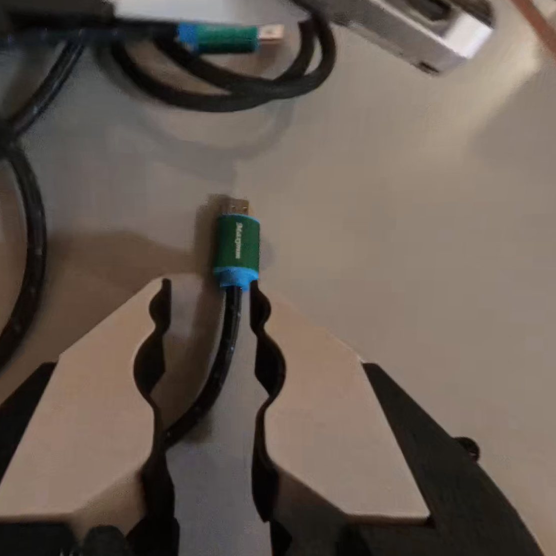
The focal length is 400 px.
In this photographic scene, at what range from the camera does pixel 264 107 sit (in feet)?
0.714

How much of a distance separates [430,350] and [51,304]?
16.5cm

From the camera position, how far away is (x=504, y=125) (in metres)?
0.282

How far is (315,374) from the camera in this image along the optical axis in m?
0.092

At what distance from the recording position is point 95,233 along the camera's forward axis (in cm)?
15.7

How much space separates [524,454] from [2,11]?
306mm

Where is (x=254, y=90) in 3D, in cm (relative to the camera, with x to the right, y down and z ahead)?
(-1.2, -7.8, 18.3)

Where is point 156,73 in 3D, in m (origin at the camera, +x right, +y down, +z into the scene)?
(-0.061, -0.097, 0.199)

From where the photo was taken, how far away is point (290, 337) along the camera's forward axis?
104mm

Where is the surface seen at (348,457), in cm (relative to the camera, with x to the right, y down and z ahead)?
(1.2, 3.3, 7.3)

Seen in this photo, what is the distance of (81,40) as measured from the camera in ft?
0.545

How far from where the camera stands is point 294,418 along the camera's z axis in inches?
3.12

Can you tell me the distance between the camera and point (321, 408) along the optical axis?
83 millimetres

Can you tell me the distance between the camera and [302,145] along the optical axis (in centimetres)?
21.7

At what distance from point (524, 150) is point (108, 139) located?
9.53 inches
